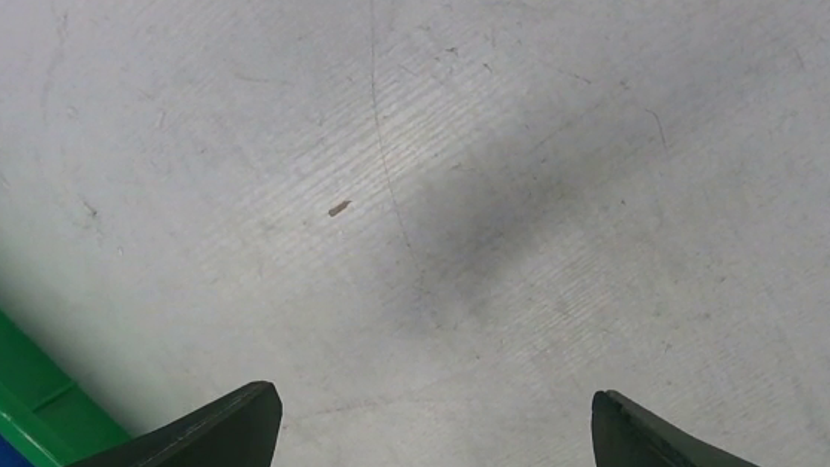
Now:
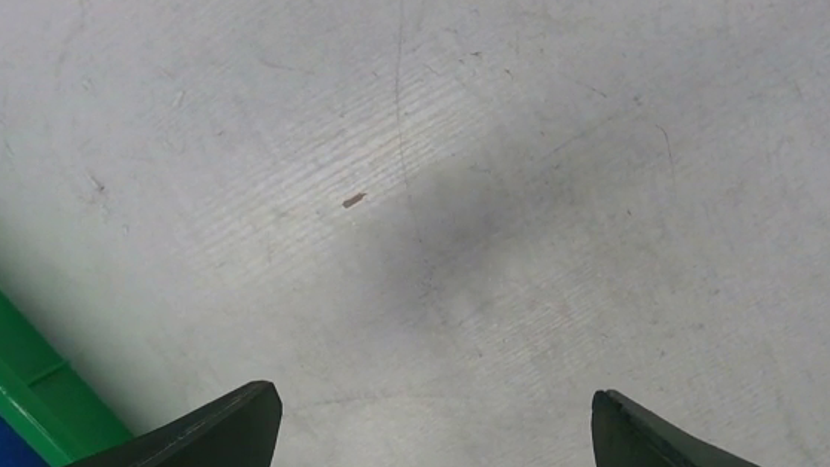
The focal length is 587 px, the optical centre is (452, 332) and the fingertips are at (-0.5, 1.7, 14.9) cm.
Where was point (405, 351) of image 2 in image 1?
[402, 357]
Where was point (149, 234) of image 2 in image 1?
[143, 255]
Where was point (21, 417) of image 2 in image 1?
[28, 443]
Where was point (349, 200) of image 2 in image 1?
[334, 208]
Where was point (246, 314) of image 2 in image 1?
[242, 328]
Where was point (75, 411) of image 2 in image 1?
[83, 432]
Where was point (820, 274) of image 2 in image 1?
out of view
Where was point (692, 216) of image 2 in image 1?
[691, 201]
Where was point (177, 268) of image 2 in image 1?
[173, 286]
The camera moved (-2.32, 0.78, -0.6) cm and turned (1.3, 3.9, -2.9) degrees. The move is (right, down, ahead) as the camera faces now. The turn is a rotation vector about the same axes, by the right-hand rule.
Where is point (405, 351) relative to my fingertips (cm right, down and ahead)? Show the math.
Same point in image 1: (402, 357)
Lens distortion: small
Corrected for the turn = (402, 357) rotated by (-1.3, -3.9, 2.9) degrees = (360, 367)
Parallax in x = 360 − 405 = -45 px
Pixels from centre = 360 − 452 = -92 px
Depth = (focal length × move right − pixels from centre × move ahead) / parallax = (587 × (-2.32) − (-92) × (-0.6)) / (-45) = (-1361.84 − 55.2) / (-45) = -1417.04 / (-45) = 31.5 cm
Right of the camera = (x − centre x) × depth / focal length = (405 − 452) × 31.5 / 587 = -2.5 cm
Down from the camera = (y − centre y) × depth / focal length = (351 − 332) × 31.5 / 587 = 1.0 cm
From the fingertips = (right, down, depth) − fingertips = (-2.5, 1.0, 31.5) − (-0.5, 1.7, 14.9) = (-2.0, -0.7, 16.6) cm
Between the fingers? no
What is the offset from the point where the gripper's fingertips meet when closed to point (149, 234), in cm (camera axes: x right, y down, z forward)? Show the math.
Same point in image 1: (143, 255)
Lens distortion: small
Corrected for the turn = (143, 255) rotated by (-1.3, -3.9, 2.9) degrees = (95, 249)
Parallax in x = 95 − 149 = -54 px
Pixels from centre = 95 − 452 = -357 px
Depth = (focal length × move right − pixels from centre × move ahead) / parallax = (587 × (-2.32) − (-357) × (-0.6)) / (-54) = (-1361.84 − 214.2) / (-54) = -1576.04 / (-54) = 29.2 cm
Right of the camera ≈ -15.3 cm
Down from the camera ≈ -4.9 cm
From the fingertips = (right, down, depth) − fingertips = (-15.3, -4.9, 29.2) − (-0.5, 1.7, 14.9) = (-14.8, -6.6, 14.3) cm
Between the fingers? no
